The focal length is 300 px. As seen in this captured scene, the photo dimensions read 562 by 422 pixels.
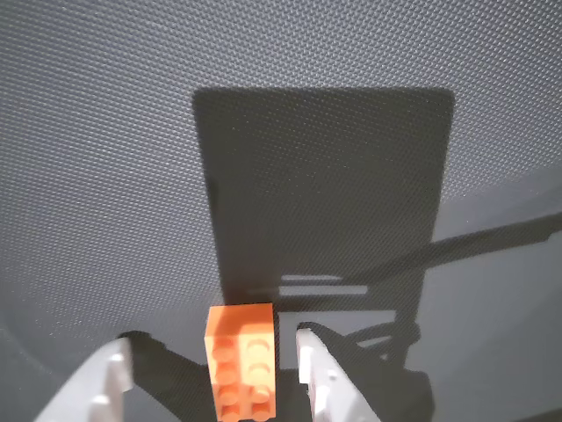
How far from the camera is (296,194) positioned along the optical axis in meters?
0.062

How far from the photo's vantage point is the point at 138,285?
7.3 cm

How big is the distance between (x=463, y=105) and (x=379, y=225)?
26 millimetres

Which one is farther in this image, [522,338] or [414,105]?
[522,338]

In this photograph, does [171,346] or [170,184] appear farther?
[171,346]

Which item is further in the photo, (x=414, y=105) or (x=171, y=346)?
(x=171, y=346)

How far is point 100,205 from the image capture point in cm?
6.4

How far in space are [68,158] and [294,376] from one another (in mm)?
78

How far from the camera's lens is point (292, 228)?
65 millimetres

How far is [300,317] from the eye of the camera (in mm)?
77

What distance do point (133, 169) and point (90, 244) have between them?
2.2cm

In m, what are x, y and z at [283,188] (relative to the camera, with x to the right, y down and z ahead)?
(0.005, -0.009, 0.062)

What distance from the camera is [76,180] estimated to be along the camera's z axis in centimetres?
6.2

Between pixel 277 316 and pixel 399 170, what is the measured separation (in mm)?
44

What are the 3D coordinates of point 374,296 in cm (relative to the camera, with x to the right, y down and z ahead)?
(2.8, 1.6, 7.3)

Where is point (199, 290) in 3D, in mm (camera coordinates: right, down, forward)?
(-14, 14, 73)

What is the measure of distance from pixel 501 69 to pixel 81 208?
0.082 m

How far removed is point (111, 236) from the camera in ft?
0.221

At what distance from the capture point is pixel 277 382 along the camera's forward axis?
88mm

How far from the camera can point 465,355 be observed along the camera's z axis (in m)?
0.079
